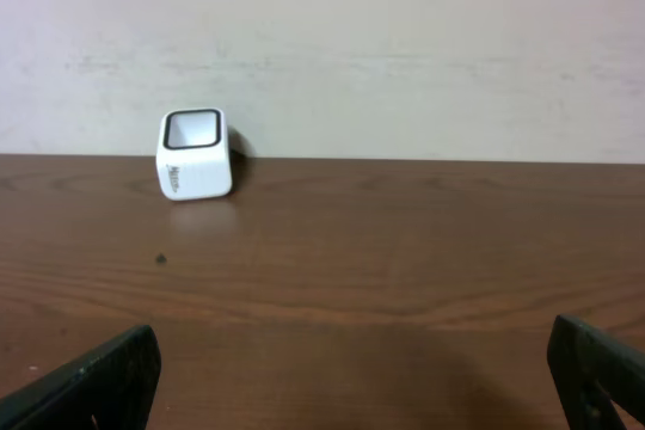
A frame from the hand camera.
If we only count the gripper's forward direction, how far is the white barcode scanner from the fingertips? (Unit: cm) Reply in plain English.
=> The forward offset of the white barcode scanner from the gripper's fingertips along the gripper's pointing direction is 38.7 cm.
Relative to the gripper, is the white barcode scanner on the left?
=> yes
